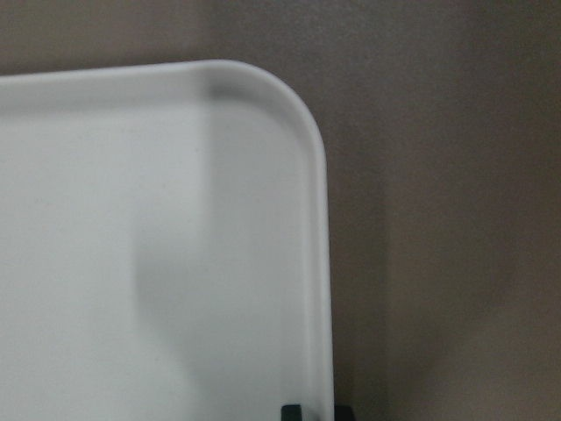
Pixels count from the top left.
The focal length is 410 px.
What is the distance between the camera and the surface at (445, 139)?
14 cm
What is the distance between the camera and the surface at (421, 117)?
14 cm
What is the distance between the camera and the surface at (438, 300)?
14 cm
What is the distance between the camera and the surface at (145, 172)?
14 cm
